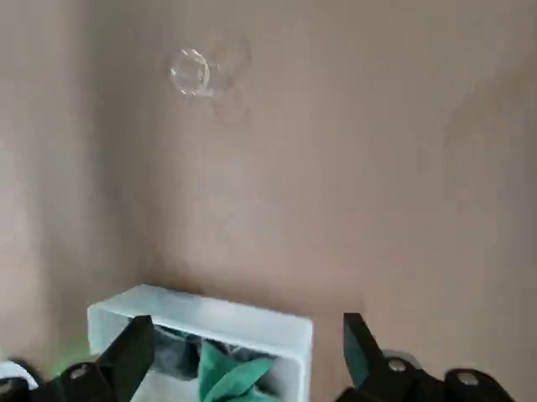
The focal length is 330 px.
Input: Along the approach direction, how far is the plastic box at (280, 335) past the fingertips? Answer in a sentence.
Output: The plastic box at (280, 335) lies ahead of the gripper tips, along the gripper axis, by 0.252 meters.
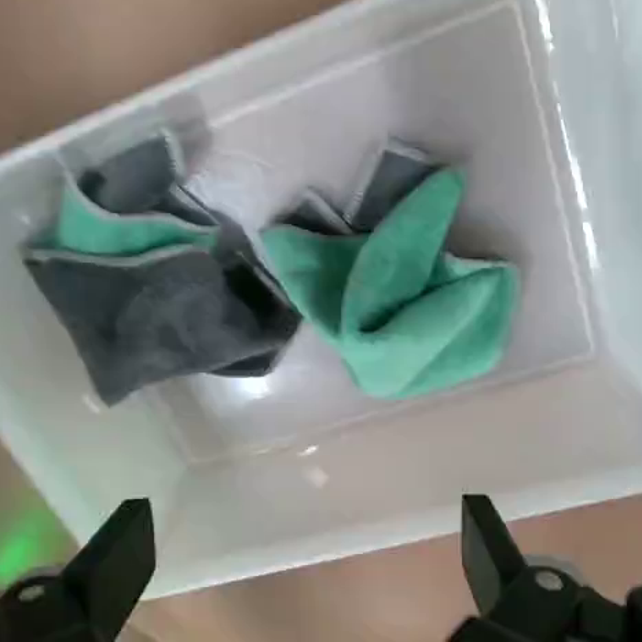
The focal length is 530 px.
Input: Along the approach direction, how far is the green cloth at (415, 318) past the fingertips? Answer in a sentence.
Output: The green cloth at (415, 318) lies ahead of the gripper tips, along the gripper axis, by 0.110 meters.
